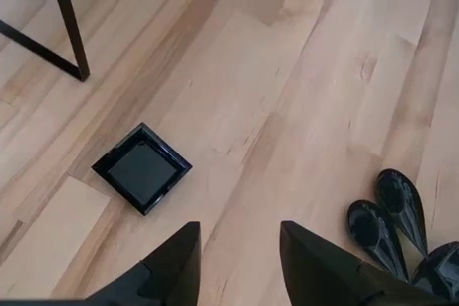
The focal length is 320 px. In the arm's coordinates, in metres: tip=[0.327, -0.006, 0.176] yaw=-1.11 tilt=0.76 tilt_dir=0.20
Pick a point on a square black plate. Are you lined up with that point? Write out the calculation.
Square black plate: at (143, 167)
Spot straight below the gripper: (174, 283)
Offset right in the picture ≈ -0.033 m
Offset up in the picture ≈ 0.097 m
Picture right, in the arm's axes = (cos(yaw), sin(yaw)) = (cos(-1.11), sin(-1.11)) = (0.445, -0.896)
Picture up, in the arm's axes = (-sin(yaw), cos(yaw)) = (0.896, 0.445)
Move = offset right × picture right + offset up × picture up = -0.033 × (0.445, -0.896) + 0.097 × (0.896, 0.445) = (0.072, 0.073) m
Goal = tip + move = (0.327, -0.006) + (0.072, 0.073) = (0.399, 0.067) m
Distance to move = √(0.072² + 0.073²) = 0.103 m
Lined up (within 0.02 m)? 0.103 ≥ 0.02, so no
